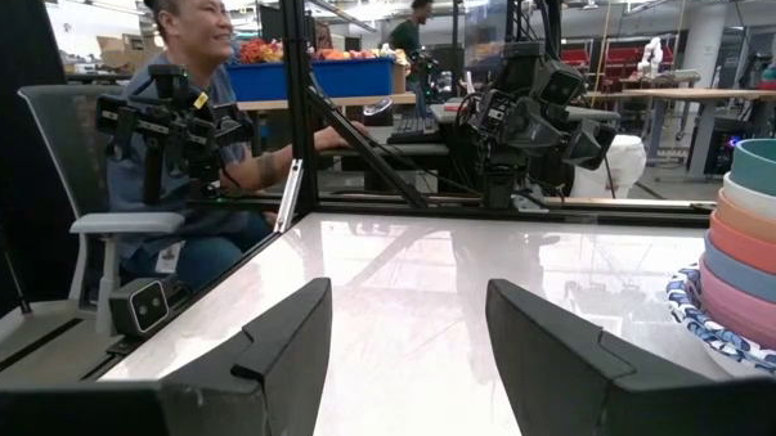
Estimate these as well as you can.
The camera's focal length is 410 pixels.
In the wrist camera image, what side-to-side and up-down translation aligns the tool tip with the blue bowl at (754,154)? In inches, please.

10 to the right / 0 up

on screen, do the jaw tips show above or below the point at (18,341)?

above

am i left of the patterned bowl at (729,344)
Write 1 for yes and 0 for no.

1

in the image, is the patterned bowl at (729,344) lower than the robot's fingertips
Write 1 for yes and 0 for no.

1

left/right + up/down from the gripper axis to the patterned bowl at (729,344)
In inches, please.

10 to the right / 5 down

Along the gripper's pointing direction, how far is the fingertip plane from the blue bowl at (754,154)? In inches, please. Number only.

8

